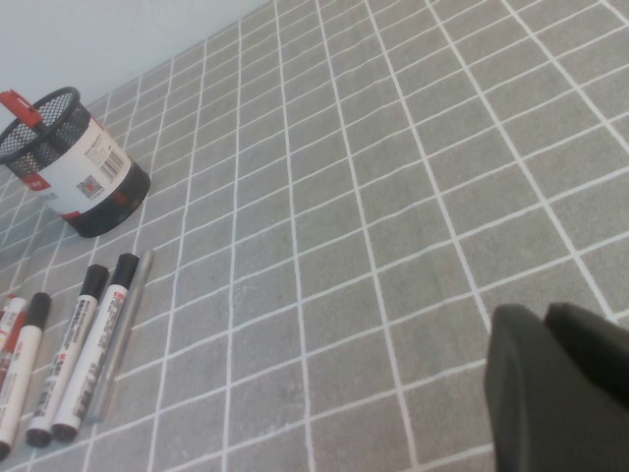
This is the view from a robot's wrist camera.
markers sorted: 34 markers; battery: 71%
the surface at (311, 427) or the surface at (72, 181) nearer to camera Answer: the surface at (311, 427)
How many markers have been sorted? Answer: 34 markers
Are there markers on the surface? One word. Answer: Yes
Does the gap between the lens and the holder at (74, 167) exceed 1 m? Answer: no
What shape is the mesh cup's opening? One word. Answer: Round
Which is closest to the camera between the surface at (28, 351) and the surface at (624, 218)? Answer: the surface at (624, 218)
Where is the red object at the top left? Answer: The red object is in the black mesh cup.
